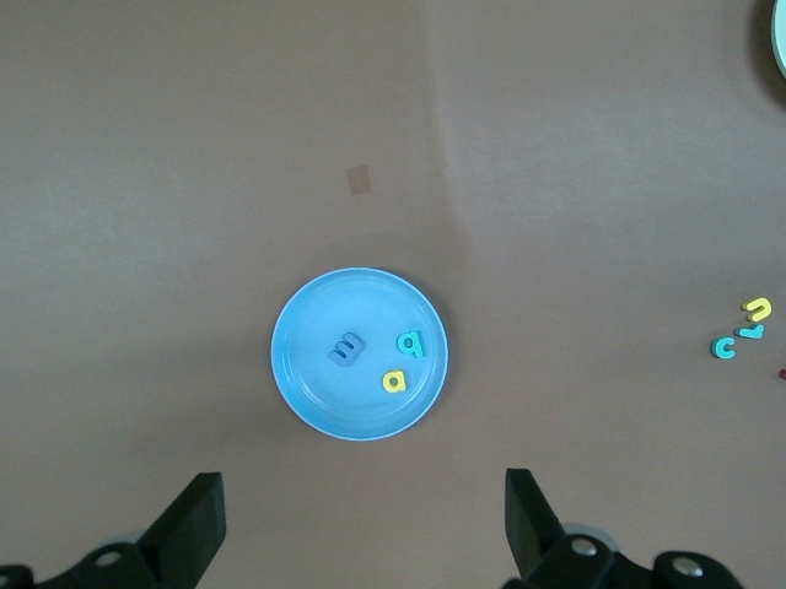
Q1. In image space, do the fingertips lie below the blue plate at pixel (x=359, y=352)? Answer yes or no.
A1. Yes

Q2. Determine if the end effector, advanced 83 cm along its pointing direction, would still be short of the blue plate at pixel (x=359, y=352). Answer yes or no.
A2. No

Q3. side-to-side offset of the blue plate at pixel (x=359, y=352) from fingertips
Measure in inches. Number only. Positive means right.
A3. -1.3

